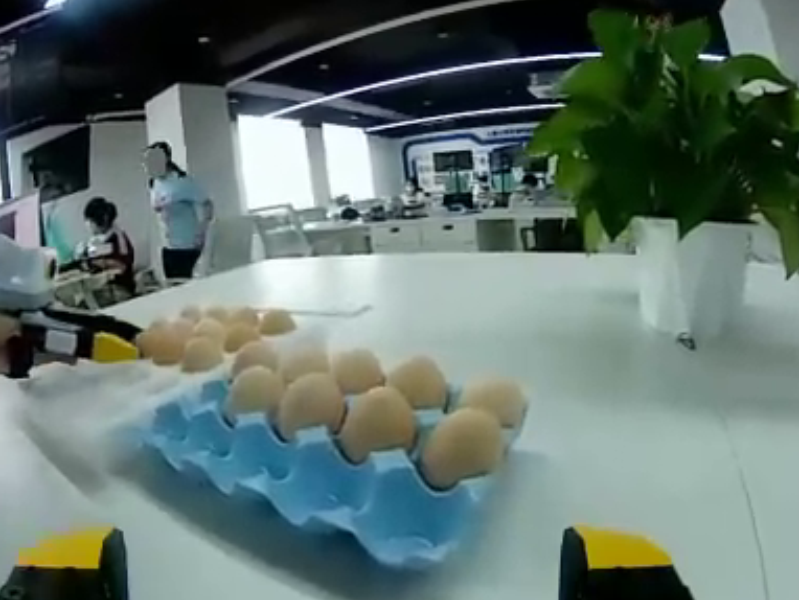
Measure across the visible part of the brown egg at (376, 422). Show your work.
True size ≈ 4.0 cm
Endpoints: (341, 432), (413, 412)
Size in the image = sqrt((413 - 341)^2 + (432 - 412)^2) = 75 px
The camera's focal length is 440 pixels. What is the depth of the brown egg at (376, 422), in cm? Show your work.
Depth = focal length * true size / size in the image = 440 * 4.0 / 75 = 23.5 cm
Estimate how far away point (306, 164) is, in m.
5.468
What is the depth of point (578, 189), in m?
0.411
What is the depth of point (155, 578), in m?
0.181
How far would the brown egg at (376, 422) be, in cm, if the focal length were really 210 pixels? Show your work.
Depth = focal length * true size / size in the image = 210 * 4.0 / 75 = 11.2 cm
